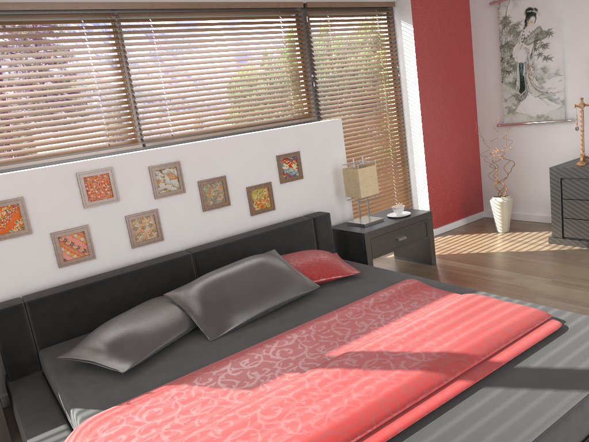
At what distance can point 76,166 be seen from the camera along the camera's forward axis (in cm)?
282

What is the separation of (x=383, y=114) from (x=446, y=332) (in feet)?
9.33

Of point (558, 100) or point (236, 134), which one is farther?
point (558, 100)

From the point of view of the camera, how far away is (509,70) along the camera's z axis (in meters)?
4.57

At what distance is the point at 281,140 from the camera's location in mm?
3574

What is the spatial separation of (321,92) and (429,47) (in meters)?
1.14

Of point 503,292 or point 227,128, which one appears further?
point 227,128

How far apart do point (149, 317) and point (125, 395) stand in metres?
0.49

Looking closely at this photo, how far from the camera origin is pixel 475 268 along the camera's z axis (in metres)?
3.74

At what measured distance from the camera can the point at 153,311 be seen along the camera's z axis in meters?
2.51

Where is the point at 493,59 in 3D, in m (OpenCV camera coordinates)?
(1.83, -1.48, 4.69)

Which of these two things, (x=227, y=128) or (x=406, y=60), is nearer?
(x=227, y=128)

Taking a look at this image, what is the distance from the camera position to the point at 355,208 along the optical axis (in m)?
4.40

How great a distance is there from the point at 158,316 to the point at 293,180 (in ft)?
5.06

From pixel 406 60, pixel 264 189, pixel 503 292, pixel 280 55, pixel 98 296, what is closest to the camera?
pixel 98 296

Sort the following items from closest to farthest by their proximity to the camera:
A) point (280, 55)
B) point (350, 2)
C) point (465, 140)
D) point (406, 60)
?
point (280, 55)
point (350, 2)
point (406, 60)
point (465, 140)

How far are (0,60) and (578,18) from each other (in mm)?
4117

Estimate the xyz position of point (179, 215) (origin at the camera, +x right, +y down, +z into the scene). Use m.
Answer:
(-0.72, -0.03, 3.19)

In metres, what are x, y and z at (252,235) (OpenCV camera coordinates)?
(-0.27, 0.09, 3.30)

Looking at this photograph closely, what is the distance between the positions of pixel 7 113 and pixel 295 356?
217cm

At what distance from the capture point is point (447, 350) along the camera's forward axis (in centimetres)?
189

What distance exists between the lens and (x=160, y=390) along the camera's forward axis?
6.37ft

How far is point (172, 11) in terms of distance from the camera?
3.36 m
